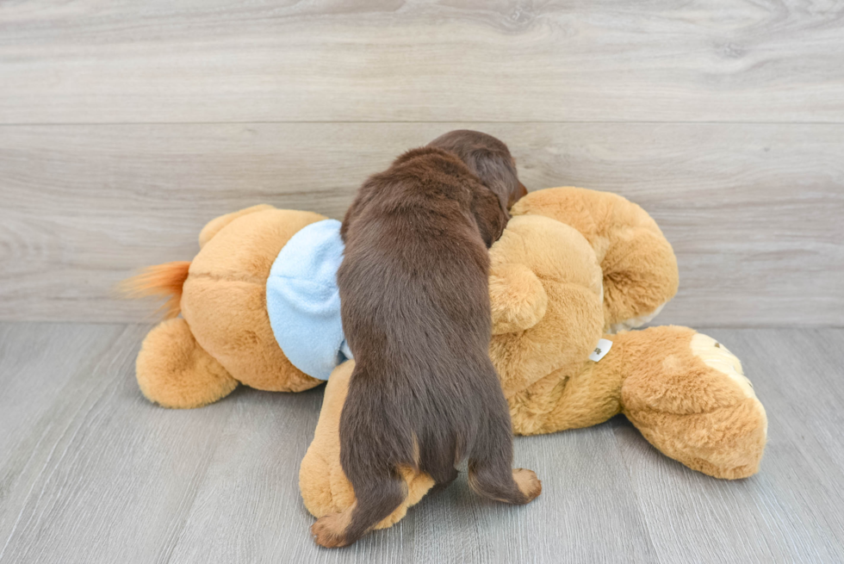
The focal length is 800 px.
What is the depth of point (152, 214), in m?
0.77
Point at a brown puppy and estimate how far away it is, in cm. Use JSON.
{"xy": [425, 331], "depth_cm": 52.7}
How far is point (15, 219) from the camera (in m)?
0.78
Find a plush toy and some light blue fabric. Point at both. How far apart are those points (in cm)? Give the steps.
Plush toy: pixel (530, 343), depth ≈ 60.0 cm
Light blue fabric: pixel (308, 299), depth ≈ 62.0 cm
Offset in the image plane ≈ 17.2 cm
Depth offset = 62.0 − 60.0 = 2.0 cm
Distance = √(offset in the image plane² + depth offset²) = √(17.2² + 2.0²) = 17.3 cm
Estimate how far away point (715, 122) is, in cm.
70.5
